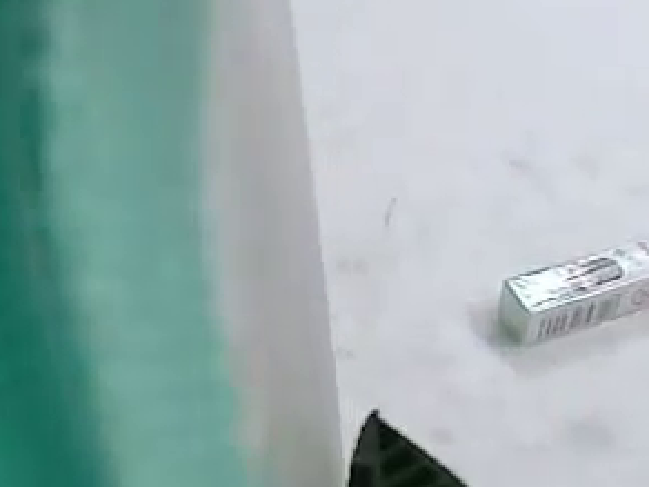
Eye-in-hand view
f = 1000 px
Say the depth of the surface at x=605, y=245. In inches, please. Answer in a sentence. In camera coordinates, the surface at x=605, y=245 has a depth of 13.9 inches.
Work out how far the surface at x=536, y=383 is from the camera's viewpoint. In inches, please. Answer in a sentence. The camera sees the surface at x=536, y=383 at a depth of 12.2 inches.
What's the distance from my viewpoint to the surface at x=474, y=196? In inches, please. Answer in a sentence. From where the picture was taken, the surface at x=474, y=196 is about 14.7 inches away.
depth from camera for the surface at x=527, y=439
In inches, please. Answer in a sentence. From the viewpoint of this photo, the surface at x=527, y=439 is 11.7 inches away.
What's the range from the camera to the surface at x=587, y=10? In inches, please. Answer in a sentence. The estimated depth of the surface at x=587, y=10 from the camera is 18.1 inches.
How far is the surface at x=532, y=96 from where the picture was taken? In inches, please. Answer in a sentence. In camera coordinates, the surface at x=532, y=96 has a depth of 16.3 inches.
